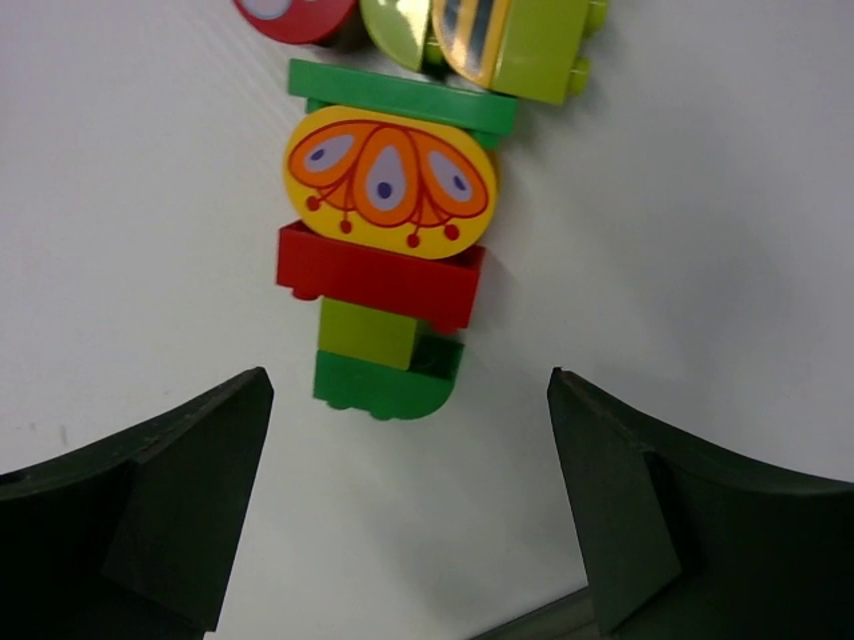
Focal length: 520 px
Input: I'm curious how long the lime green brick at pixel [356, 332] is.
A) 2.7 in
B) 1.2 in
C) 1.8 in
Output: B
